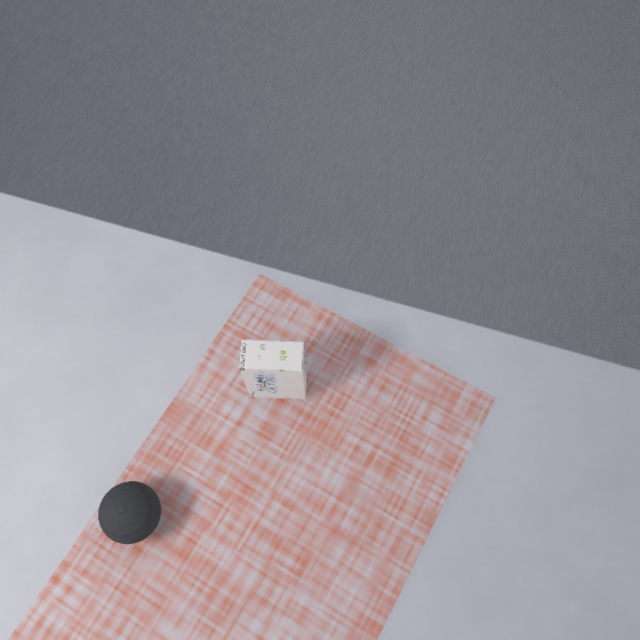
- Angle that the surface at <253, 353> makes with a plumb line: 90 degrees
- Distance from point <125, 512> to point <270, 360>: 13.6 cm
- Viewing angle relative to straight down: 23 degrees
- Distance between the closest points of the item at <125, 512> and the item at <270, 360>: 9.5 cm
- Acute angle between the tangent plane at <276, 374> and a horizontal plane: 89 degrees
